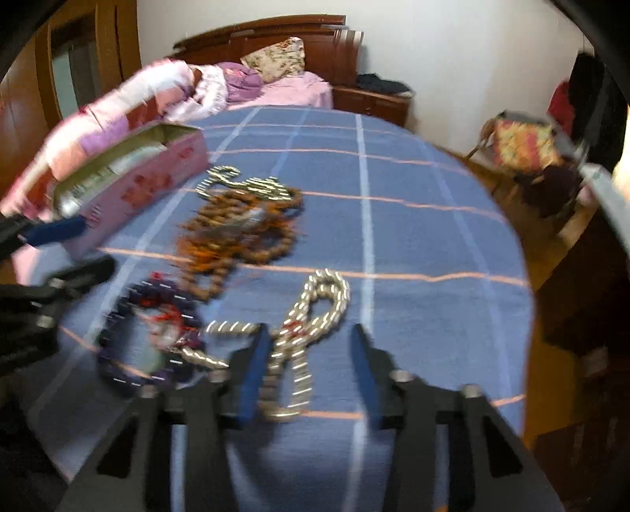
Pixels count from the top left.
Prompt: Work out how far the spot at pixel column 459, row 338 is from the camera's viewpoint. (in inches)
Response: approx. 4.7 inches

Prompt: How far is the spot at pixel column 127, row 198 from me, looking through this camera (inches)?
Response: approx. 7.3 inches

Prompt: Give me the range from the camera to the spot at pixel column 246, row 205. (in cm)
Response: approx. 17.3 centimetres

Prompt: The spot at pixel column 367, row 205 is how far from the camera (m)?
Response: approx. 0.202 metres

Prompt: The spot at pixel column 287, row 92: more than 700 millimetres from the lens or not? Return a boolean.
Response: true

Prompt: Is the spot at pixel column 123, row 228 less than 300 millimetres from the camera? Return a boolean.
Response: true

